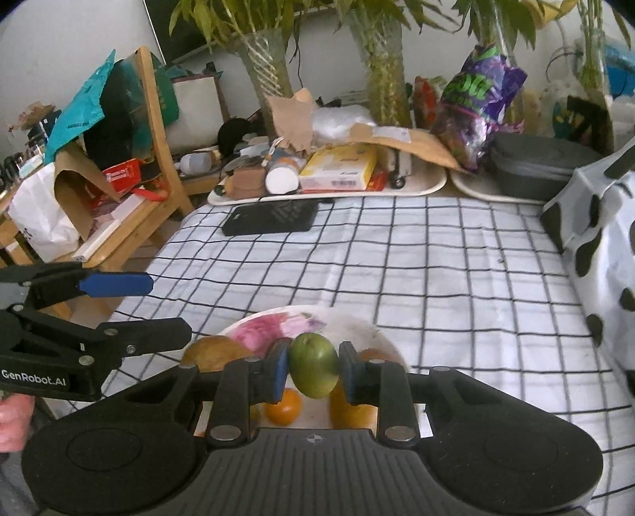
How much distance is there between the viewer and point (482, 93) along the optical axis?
1.064 feet

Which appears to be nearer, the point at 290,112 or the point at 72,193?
the point at 290,112

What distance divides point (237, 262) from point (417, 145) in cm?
30.6

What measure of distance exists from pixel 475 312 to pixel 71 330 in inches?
11.87

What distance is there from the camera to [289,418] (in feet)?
0.659

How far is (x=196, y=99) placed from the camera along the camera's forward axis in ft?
2.767

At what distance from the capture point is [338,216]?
411 millimetres

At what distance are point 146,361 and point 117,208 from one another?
611 millimetres

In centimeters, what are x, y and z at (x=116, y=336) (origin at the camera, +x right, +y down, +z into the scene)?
(-9.1, 2.8, 11.4)

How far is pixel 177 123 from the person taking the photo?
2.758 ft

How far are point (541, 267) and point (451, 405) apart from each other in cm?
29.9

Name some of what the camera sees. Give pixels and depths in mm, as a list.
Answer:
- wooden chair (158,131): 740 mm
- black flat case (269,216): 437 mm
- purple bag (476,95): 329 mm
- plate (357,322): 243 mm
- cluttered white tray (428,187): 406 mm
- green fruit (313,369): 118 mm

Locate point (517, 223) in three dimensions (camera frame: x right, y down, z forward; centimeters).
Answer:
(26.8, -7.0, 32.0)

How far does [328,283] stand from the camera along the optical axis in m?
0.325

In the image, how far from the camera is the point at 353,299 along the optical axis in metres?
0.300

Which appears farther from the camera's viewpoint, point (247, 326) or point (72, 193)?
point (72, 193)

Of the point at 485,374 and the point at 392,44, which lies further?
the point at 392,44

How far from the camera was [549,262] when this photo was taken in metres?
0.263
